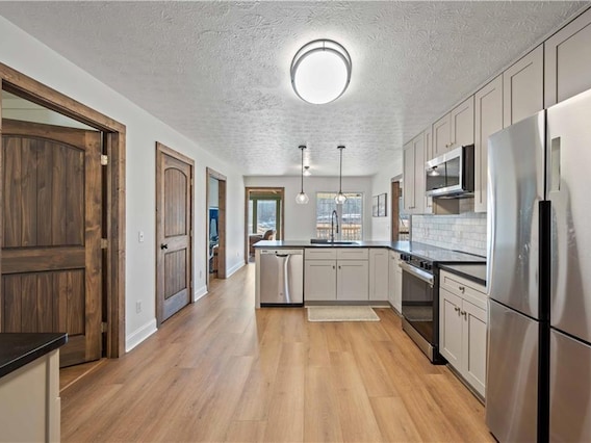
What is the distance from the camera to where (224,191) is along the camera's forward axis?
641cm

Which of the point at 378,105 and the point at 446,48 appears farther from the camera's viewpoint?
the point at 378,105

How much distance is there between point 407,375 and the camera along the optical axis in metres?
2.46

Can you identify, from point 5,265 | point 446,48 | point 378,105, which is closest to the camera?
point 446,48

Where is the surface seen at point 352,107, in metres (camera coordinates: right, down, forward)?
(0.56, -1.12, 3.05)

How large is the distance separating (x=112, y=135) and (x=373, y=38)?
2.38m

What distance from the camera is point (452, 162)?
111 inches

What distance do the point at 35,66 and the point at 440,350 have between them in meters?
3.61

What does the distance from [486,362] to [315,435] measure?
44.0 inches

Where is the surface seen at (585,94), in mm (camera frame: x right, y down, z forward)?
(1091, -480, 1124)

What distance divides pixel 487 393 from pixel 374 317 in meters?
2.18

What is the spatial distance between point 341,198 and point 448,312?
299 centimetres

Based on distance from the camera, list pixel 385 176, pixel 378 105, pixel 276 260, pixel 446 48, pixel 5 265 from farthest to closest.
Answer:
pixel 385 176
pixel 276 260
pixel 378 105
pixel 5 265
pixel 446 48

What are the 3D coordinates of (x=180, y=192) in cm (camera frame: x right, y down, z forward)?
(-156, -39, 434)

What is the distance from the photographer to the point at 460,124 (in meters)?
2.88

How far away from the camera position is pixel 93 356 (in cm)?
282

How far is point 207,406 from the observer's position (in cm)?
212

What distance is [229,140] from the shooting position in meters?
4.46

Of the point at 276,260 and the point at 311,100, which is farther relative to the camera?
the point at 276,260

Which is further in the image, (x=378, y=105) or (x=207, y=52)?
(x=378, y=105)

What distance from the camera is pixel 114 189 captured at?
2.88 meters

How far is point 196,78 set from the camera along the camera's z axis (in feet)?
8.13

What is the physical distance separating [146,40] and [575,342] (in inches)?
105
